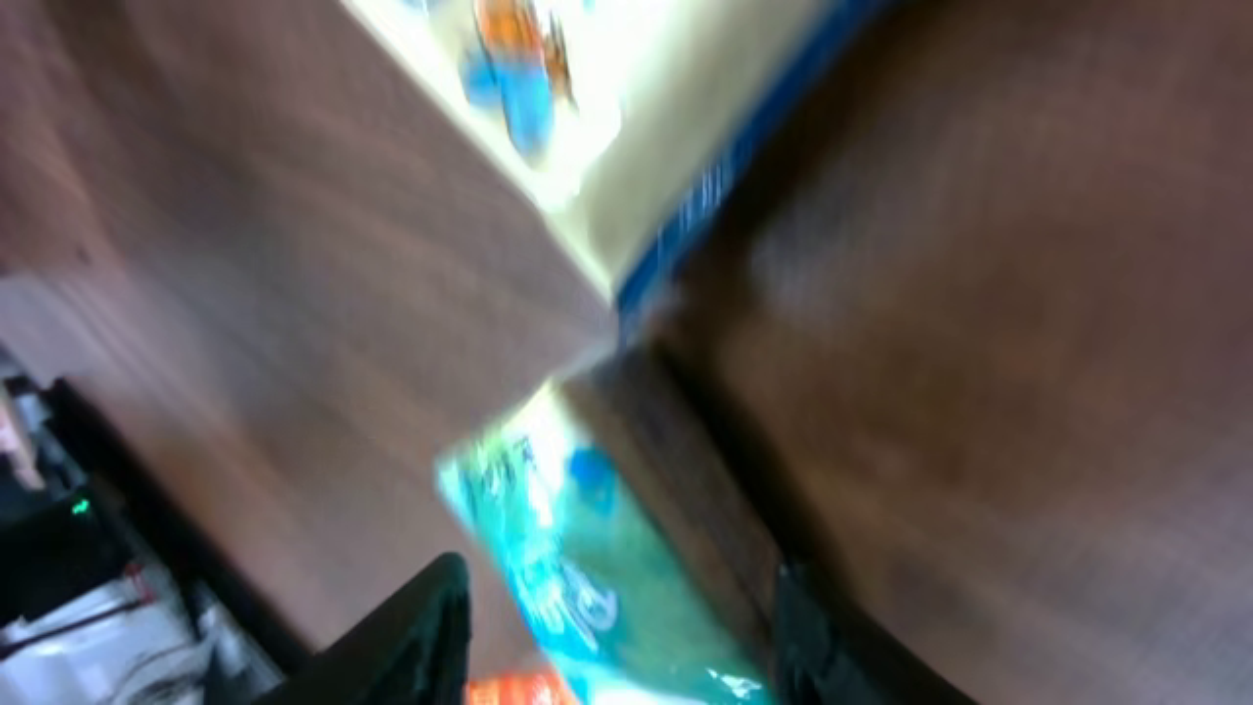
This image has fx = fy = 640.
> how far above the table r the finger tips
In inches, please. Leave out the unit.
1.2
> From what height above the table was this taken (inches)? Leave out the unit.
3.5
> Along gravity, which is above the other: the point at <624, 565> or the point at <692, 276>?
point at <624, 565>
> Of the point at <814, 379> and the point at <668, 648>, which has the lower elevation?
point at <814, 379>
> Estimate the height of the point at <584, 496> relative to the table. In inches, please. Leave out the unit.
1.1
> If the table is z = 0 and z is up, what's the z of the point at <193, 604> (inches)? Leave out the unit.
0.8
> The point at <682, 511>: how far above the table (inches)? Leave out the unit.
0.7
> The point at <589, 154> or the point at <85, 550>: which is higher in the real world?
point at <85, 550>
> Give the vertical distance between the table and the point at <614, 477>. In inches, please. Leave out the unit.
1.0
